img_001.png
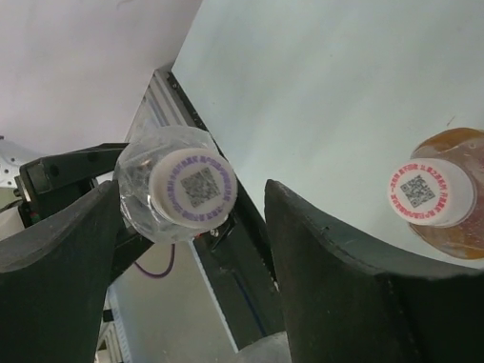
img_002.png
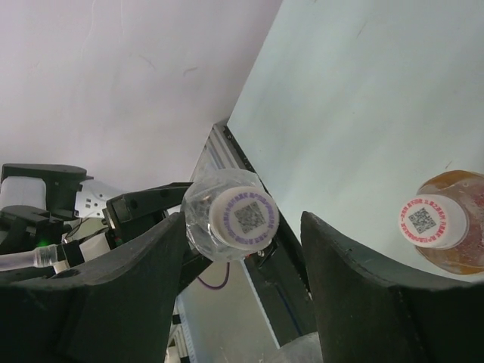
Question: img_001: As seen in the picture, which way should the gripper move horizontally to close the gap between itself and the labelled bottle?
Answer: Right.

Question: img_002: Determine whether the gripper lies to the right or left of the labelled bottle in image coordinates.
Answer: Left.

